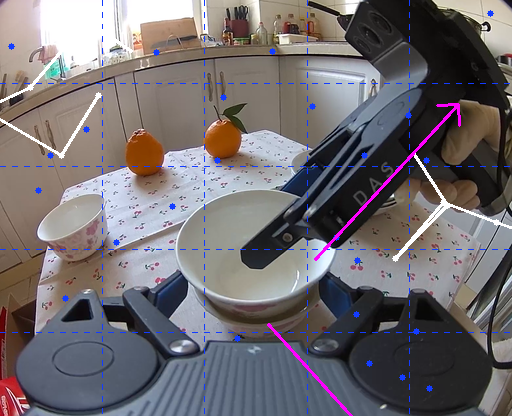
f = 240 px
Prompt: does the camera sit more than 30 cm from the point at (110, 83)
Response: Yes.

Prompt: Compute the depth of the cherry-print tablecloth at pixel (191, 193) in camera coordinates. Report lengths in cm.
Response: 39.1 cm.

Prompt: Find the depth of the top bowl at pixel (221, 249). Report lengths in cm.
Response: 18.6 cm.

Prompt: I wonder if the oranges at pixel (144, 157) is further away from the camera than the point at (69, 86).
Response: No.

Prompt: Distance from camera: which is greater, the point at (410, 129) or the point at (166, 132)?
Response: The point at (166, 132).

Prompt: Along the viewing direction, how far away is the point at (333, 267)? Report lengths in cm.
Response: 24.6 cm.

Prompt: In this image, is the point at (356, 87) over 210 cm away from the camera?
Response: No.

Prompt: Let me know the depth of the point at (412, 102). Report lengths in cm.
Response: 8.2 cm.

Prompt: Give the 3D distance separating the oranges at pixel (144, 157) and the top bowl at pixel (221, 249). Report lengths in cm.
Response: 33.4 cm.

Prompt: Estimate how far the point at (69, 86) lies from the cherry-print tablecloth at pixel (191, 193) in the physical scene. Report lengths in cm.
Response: 84.1 cm.

